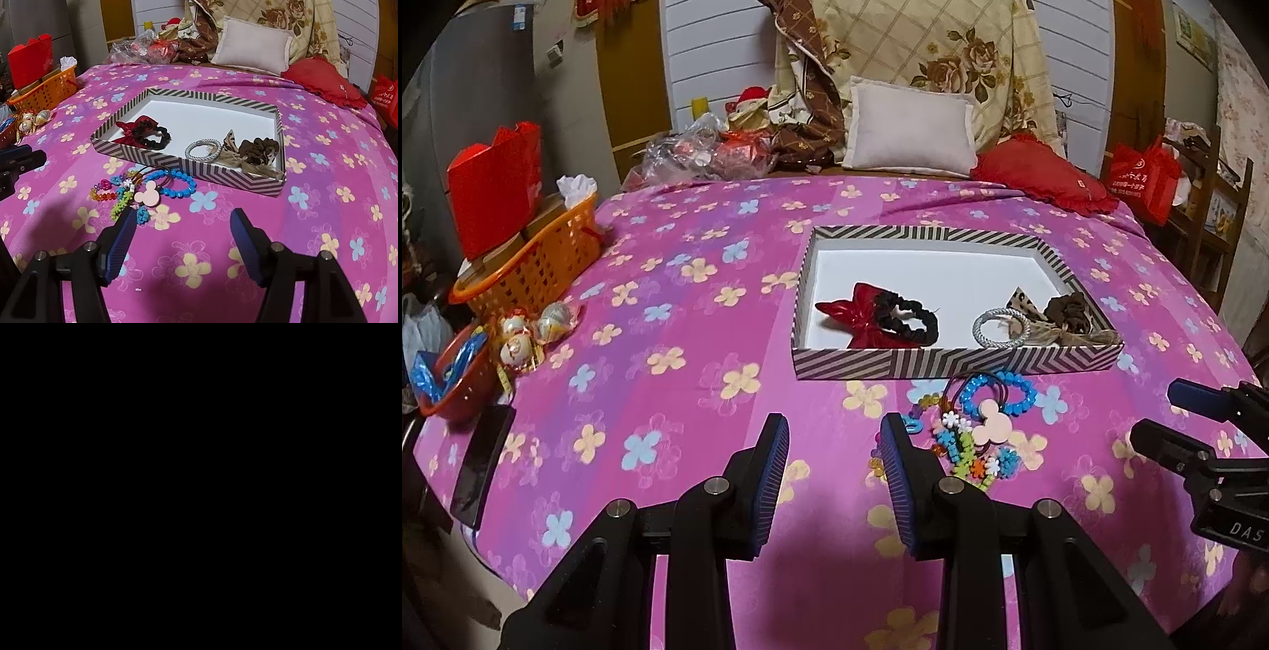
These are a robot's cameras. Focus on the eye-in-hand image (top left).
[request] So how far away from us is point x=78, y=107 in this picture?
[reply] 444 millimeters.
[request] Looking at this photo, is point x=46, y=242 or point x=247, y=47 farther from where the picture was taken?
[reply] Point x=247, y=47.
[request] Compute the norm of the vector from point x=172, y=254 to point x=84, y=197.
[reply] 163 millimeters.
